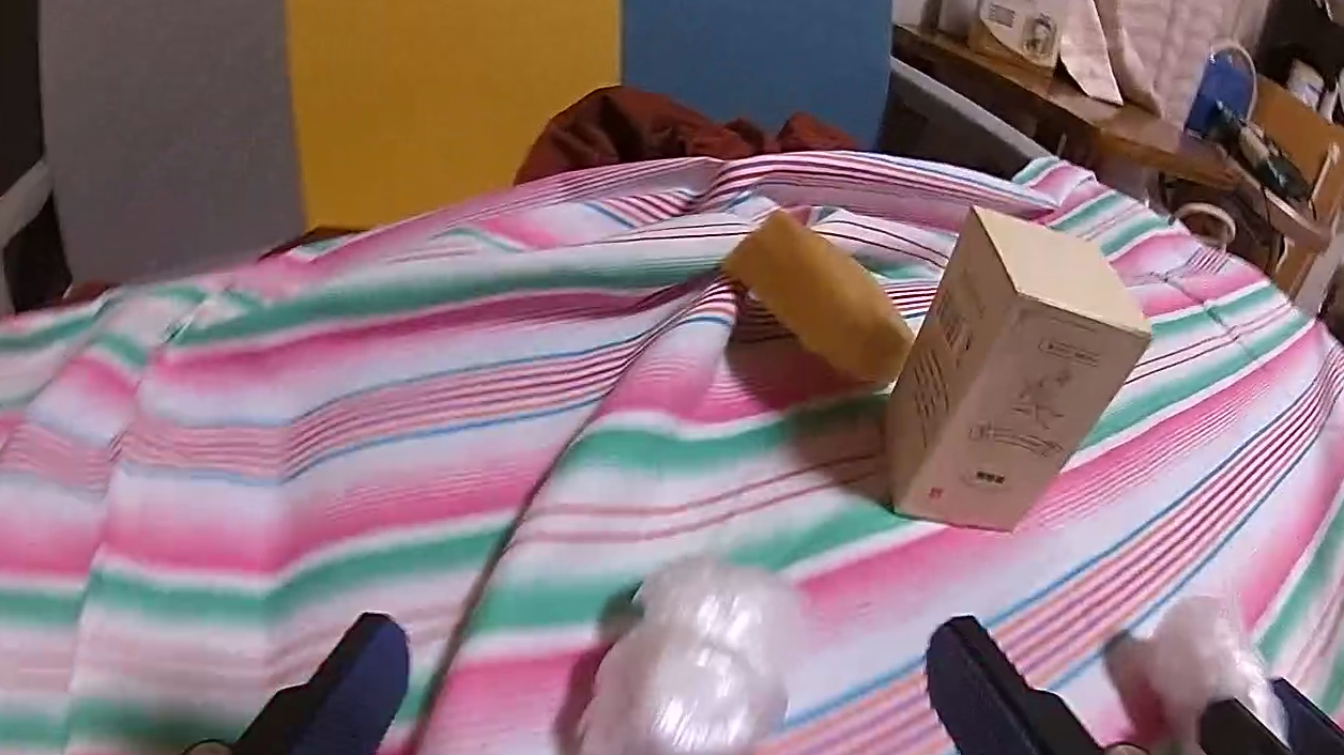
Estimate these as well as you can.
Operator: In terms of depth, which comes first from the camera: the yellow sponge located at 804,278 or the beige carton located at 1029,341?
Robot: Of the yellow sponge located at 804,278 and the beige carton located at 1029,341, the one in front from the camera's view is the beige carton.
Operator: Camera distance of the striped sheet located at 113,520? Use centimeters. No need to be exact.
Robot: Seen from the camera, the striped sheet located at 113,520 lies at a depth of 16 cm.
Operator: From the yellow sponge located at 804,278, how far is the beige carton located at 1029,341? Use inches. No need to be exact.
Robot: The yellow sponge located at 804,278 and the beige carton located at 1029,341 are 4 in apart.
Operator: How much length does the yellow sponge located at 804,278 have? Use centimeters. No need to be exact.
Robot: The span of the yellow sponge located at 804,278 along its longest direction is 7 cm.
